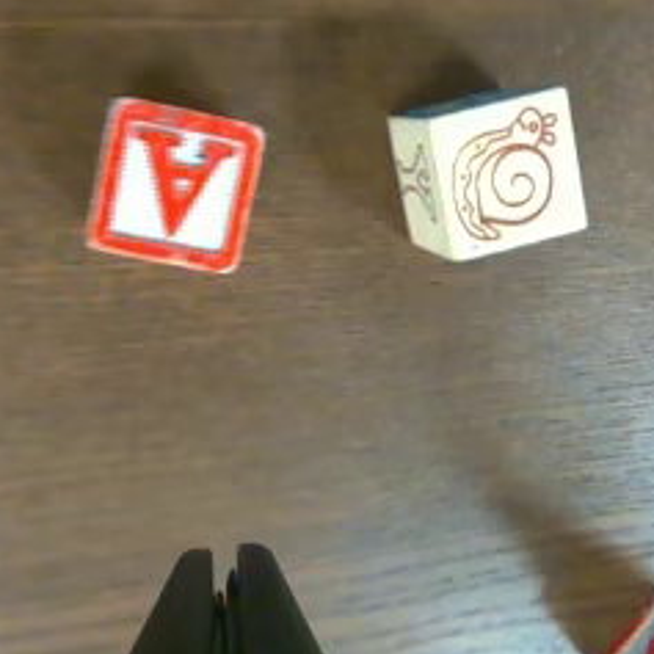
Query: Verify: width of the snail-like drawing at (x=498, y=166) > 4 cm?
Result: nope
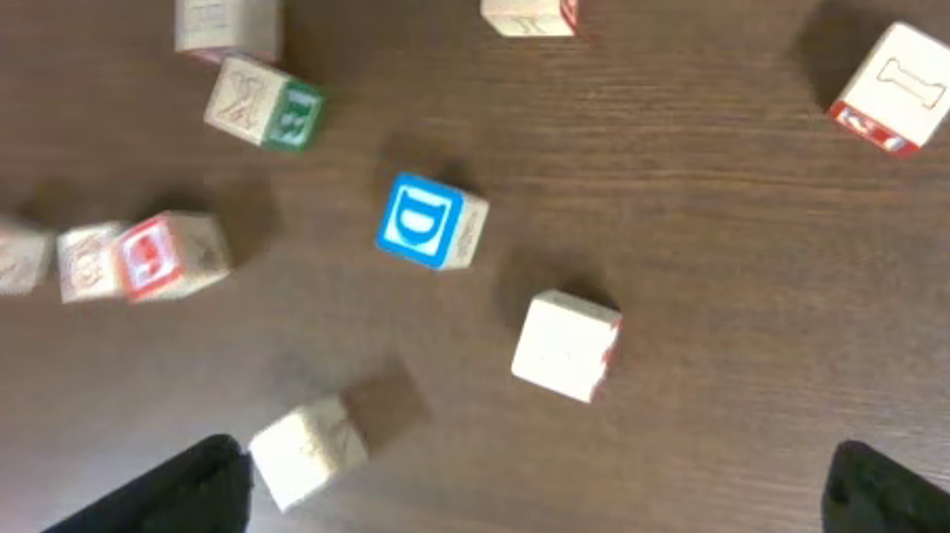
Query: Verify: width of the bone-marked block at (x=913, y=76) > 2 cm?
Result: yep
